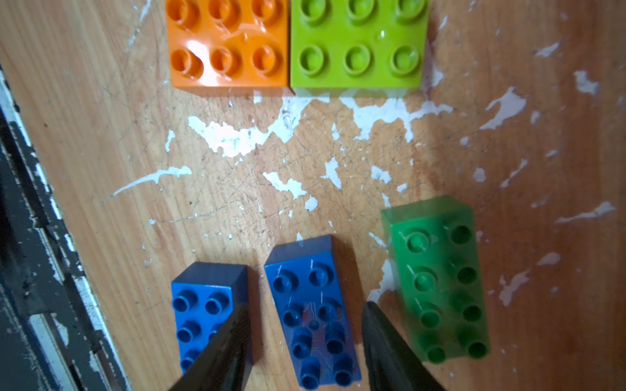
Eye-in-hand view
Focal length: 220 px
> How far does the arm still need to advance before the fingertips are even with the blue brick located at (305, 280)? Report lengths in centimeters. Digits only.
0.9
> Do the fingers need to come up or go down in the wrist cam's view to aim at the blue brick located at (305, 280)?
up
